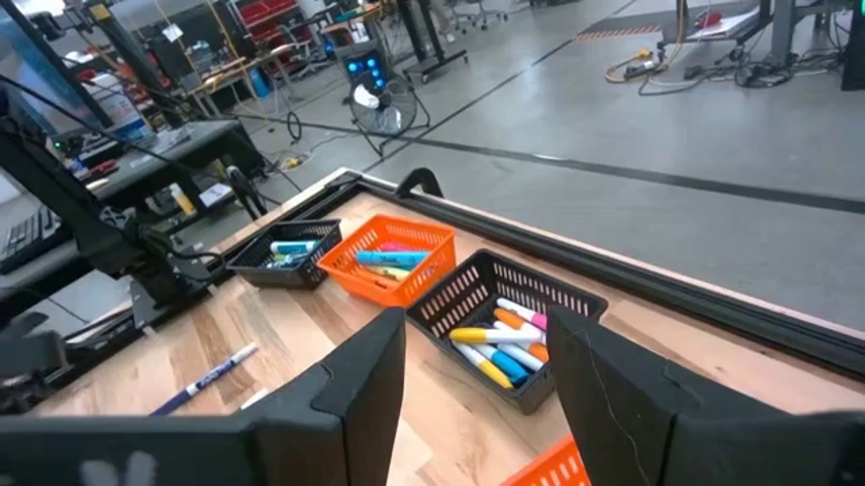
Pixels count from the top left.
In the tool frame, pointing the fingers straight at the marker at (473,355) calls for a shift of 2.5 cm right and 17.9 cm down.
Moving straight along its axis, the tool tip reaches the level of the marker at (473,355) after 24.3 cm.
